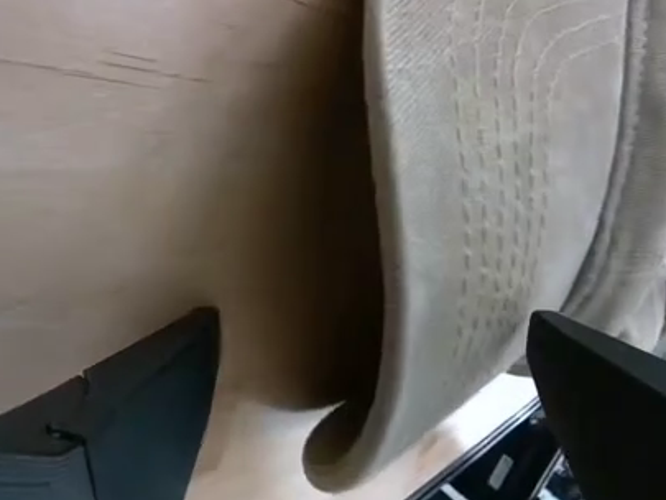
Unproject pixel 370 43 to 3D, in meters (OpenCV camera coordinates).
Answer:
(0.006, -0.033, 0.086)

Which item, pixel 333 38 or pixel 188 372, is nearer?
pixel 188 372

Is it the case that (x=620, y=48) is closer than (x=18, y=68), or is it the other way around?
(x=18, y=68)

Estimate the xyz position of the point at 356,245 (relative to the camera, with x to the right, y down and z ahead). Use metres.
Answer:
(0.006, -0.001, 0.150)

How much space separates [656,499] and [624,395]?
0.045 feet

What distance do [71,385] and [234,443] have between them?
94 millimetres

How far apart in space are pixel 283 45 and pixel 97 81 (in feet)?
0.120

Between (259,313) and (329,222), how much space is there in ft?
0.096

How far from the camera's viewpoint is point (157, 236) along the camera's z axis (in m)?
0.103

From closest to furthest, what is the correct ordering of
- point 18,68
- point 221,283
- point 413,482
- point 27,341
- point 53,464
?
1. point 53,464
2. point 18,68
3. point 27,341
4. point 221,283
5. point 413,482

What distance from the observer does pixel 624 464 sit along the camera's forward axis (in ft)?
0.251

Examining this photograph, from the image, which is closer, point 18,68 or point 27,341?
point 18,68

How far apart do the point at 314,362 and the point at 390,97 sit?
102 mm

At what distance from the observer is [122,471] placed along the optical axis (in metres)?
0.067

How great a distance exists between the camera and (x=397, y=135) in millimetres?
85

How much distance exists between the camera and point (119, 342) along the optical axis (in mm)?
109

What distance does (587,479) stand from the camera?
3.32 inches

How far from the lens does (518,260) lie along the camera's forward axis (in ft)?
0.362

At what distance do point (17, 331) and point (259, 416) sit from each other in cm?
8.3

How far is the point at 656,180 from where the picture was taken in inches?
5.25

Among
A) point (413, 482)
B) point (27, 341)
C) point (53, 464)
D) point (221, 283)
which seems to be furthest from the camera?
point (413, 482)

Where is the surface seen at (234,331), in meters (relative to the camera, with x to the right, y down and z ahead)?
(-0.024, 0.020, 0.131)

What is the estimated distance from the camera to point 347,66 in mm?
116
